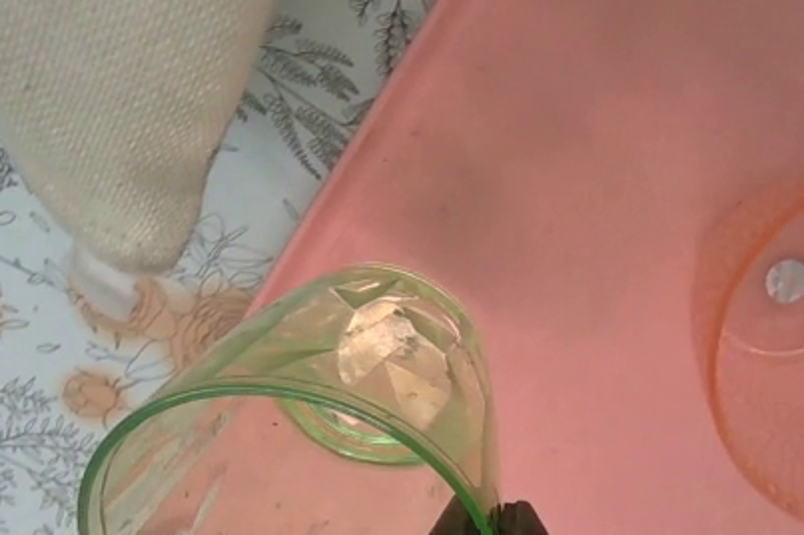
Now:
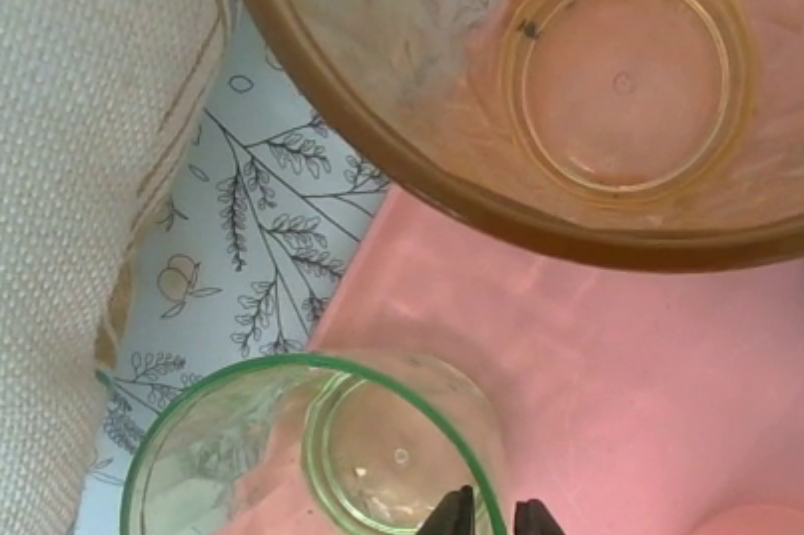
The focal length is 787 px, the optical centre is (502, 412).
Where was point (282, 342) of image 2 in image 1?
[399, 13]
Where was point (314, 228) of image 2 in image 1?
out of view
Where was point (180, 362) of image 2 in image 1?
[296, 26]
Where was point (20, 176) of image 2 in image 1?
out of view
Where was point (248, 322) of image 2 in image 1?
out of view
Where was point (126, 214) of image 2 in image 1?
out of view
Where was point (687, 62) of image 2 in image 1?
out of view
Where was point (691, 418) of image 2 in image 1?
[774, 118]
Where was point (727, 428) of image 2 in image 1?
out of view
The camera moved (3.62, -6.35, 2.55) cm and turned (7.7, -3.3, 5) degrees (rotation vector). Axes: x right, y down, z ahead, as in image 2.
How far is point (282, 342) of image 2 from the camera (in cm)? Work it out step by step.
In image 1: (399, 13)
Lens distortion: small
With the camera's turn undone = (399, 13) rotated by (-7.7, 3.3, -5) degrees = (421, 148)
Parallax in y = 148 - 342 = -194 px
Pixels from centre = 148 - 412 = -264 px
Depth = (focal length * move down - pixels from centre * move ahead) / parallax = (787 * (-6.35) - (-264) * 2.55) / (-194) = (-4997.45 - (-673.2)) / (-194) = -4324.25 / (-194) = 22.3 cm
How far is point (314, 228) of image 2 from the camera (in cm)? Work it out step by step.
In image 1: out of view, so can't triangulate
Depth by eye ≈ 21.3 cm
